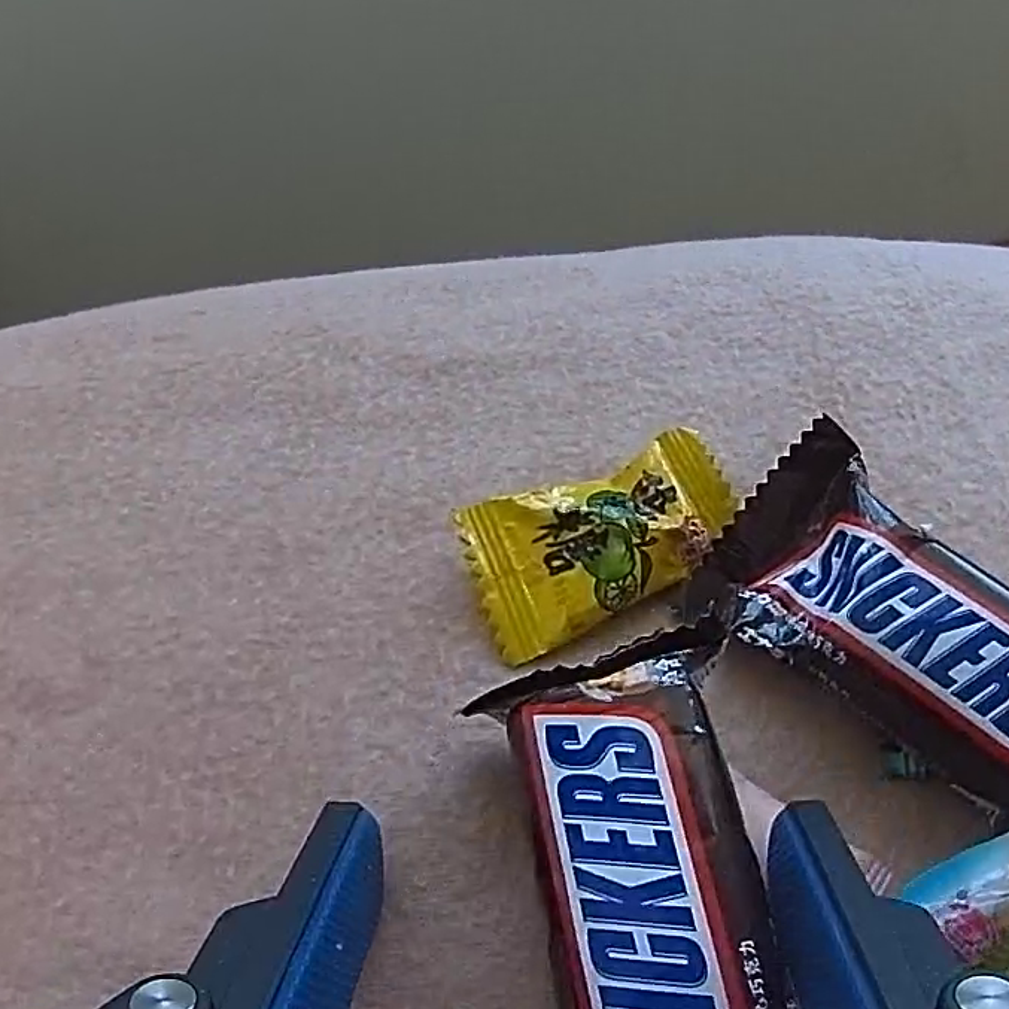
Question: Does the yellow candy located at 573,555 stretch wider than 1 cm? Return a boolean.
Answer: true

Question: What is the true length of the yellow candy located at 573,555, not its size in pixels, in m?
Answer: around 0.046 m

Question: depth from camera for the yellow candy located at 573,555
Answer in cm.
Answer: The yellow candy located at 573,555 sits about 14.9 cm away.

